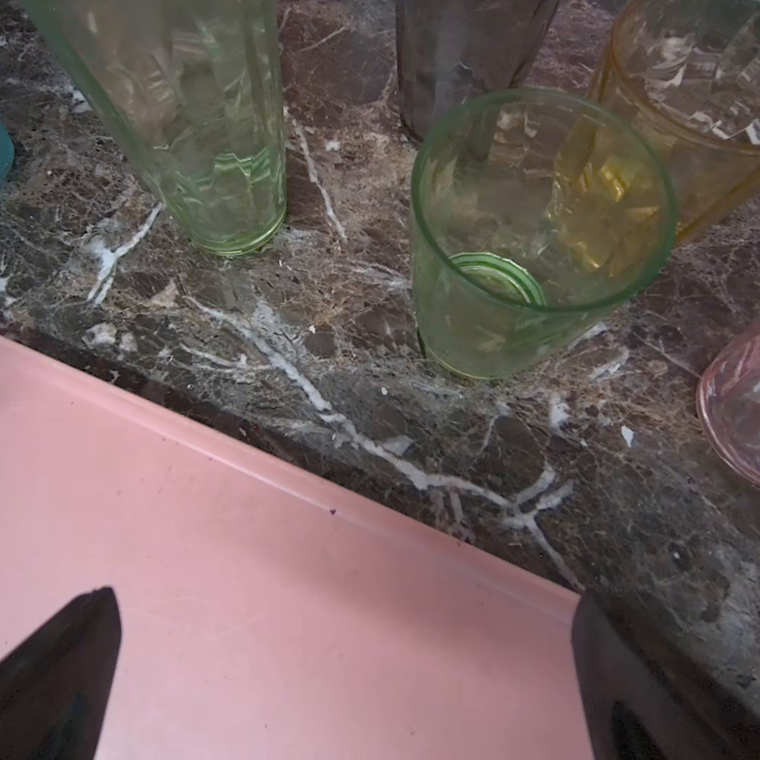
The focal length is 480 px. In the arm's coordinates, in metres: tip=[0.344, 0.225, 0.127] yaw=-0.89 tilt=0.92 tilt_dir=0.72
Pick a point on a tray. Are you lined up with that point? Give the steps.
Tray: at (326, 632)
Going straight down, the gripper lands at: (351, 606)
Offset right in the picture ≈ -0.010 m
Offset up in the picture ≈ -0.009 m
Picture right, in the arm's axes = (cos(yaw), sin(yaw)) = (cos(-0.89), sin(-0.89)) = (0.629, -0.777)
Picture up, in the arm's axes = (-sin(yaw), cos(yaw)) = (0.777, 0.629)
Move = offset right × picture right + offset up × picture up = -0.010 × (0.629, -0.777) + (-0.009) × (0.777, 0.629) = (-0.013, 0.002) m
New position = tip + move = (0.344, 0.225) + (-0.013, 0.002) = (0.331, 0.227) m
Distance to move = √((-0.013)² + 0.002²) = 0.013 m
Lined up (within 0.02 m)? 0.013 < 0.02, so yes
